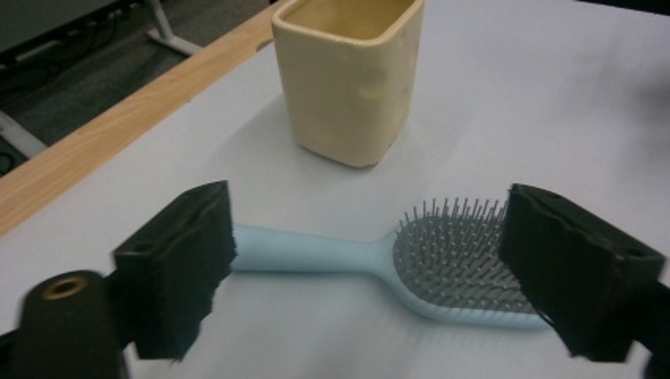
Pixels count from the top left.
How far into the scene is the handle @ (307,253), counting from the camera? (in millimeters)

218 millimeters

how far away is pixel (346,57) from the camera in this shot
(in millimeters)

201 millimeters

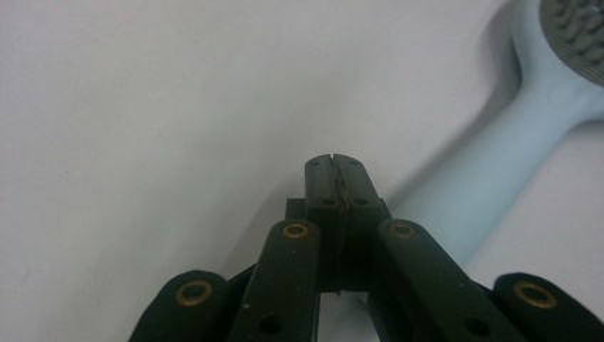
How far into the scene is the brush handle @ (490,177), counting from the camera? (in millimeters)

120 millimeters

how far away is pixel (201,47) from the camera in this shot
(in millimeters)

149 millimeters

